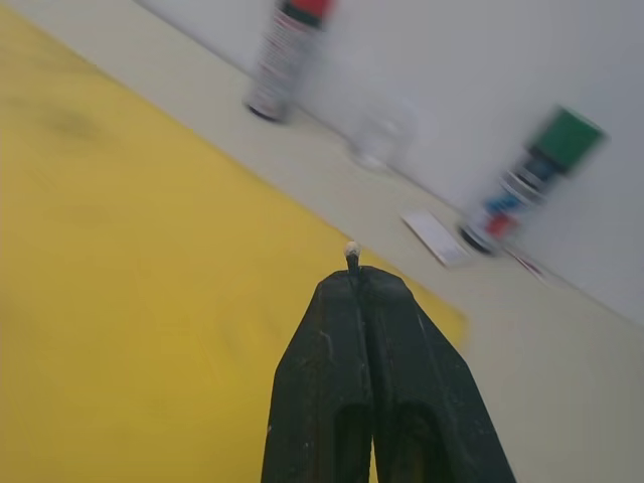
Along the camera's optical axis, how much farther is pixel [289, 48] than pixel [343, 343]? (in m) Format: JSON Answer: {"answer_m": 0.400}
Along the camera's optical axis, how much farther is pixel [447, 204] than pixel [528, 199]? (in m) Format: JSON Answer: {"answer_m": 0.106}
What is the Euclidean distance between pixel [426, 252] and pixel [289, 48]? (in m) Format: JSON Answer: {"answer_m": 0.288}
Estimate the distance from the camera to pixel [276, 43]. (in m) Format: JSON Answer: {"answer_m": 0.462}
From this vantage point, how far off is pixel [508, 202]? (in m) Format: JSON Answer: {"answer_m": 0.451}
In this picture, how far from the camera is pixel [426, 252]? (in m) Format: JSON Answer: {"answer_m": 0.434}
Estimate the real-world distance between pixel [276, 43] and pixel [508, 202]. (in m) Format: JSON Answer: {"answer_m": 0.329}
